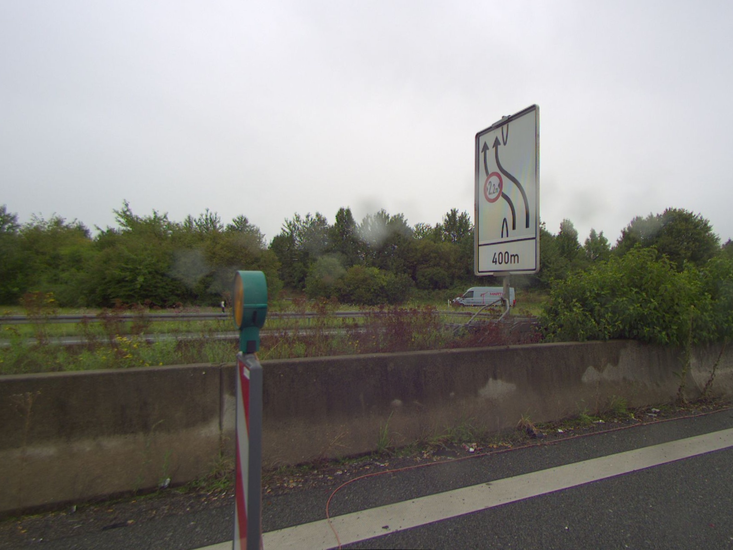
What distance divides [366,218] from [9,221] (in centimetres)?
3898

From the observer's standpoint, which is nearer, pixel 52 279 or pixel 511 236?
pixel 511 236

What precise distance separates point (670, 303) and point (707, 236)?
67826mm

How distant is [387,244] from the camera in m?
60.2

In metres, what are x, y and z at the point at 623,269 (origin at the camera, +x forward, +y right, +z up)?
(5.92, 3.45, 0.07)

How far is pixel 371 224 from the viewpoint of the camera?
63.1 metres

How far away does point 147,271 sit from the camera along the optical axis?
30.6 m

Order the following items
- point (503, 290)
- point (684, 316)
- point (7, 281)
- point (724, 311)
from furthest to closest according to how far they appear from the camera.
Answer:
point (503, 290)
point (7, 281)
point (724, 311)
point (684, 316)

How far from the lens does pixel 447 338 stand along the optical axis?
5.20 m

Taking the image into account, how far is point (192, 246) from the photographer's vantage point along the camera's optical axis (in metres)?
33.4

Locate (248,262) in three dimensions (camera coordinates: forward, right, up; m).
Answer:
(34.12, -8.76, 0.86)

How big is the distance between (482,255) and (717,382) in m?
3.61

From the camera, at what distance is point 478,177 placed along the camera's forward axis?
6.47 meters

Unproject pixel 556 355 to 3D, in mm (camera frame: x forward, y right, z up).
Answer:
(5001, 2145, -873)

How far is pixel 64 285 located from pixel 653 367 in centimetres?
3543

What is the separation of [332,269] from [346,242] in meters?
25.4

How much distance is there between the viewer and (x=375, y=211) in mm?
61476

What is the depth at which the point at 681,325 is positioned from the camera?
18.0 feet

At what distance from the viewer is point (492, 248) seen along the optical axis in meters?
6.13

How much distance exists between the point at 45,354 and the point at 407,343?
10.8 ft

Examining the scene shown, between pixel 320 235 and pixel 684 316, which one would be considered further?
pixel 320 235

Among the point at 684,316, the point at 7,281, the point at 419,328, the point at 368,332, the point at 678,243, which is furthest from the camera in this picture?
the point at 678,243

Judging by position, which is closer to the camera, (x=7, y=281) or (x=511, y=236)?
(x=511, y=236)
